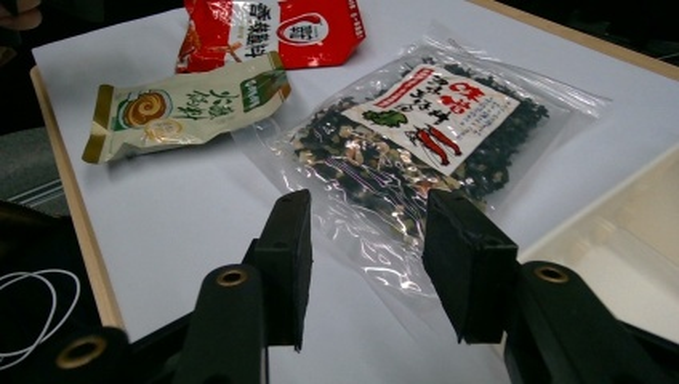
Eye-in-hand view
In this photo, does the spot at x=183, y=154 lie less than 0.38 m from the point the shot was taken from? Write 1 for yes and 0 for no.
1
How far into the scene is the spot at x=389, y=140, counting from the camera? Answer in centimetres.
Relative to the camera, the spot at x=389, y=140 sits at a depth of 25.7 cm.
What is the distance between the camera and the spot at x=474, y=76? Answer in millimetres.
The spot at x=474, y=76 is at a depth of 327 mm.
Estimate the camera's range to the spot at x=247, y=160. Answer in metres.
From the viewpoint of this photo, the spot at x=247, y=160 is 0.288 m away.
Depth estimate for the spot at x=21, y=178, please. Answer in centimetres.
Relative to the camera, the spot at x=21, y=178 sits at a depth of 120.2 cm.
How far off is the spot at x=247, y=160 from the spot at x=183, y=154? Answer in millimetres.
The straight-line distance between the spot at x=183, y=154 and the spot at x=247, y=160 is 59 mm.
